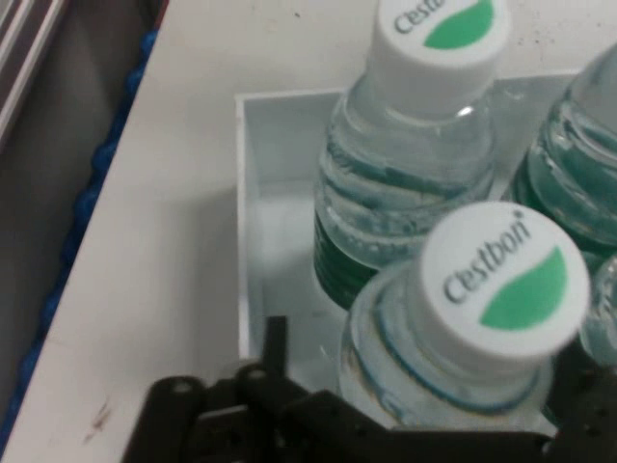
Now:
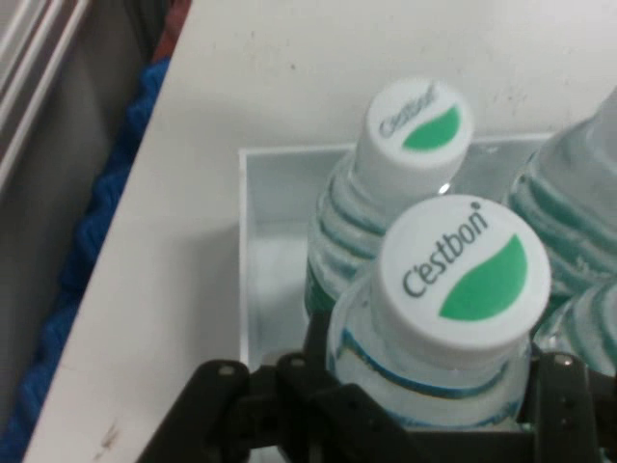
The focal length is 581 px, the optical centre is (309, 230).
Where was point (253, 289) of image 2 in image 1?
[254, 253]
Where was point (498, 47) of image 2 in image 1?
out of view
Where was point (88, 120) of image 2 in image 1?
[85, 88]
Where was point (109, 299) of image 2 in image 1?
[100, 268]
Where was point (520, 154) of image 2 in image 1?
[552, 95]
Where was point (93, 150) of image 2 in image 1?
[93, 121]
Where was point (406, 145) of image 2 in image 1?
[429, 41]
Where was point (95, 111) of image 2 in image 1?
[93, 79]
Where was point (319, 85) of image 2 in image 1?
[326, 33]
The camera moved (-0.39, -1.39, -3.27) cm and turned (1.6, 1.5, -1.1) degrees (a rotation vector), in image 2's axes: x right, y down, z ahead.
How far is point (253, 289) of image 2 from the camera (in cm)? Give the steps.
Match in image 1: (254, 253)
Lens distortion: small
Without the rotation = (254, 253) rotated by (-1.6, -1.5, 1.1) degrees = (238, 268)
Parallax in y = 268 - 289 = -21 px
Pixels from centre = 268 - 230 = 38 px
Depth = (focal length × move down - pixels from centre × move ahead) / parallax = (581 × (-1.39) - 38 × (-3.27)) / (-21) = (-807.59 - (-124.26)) / (-21) = -683.33 / (-21) = 32.5 cm
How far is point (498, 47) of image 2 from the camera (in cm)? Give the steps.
Match in image 1: out of view, so can't triangulate
Depth ≈ 44.6 cm
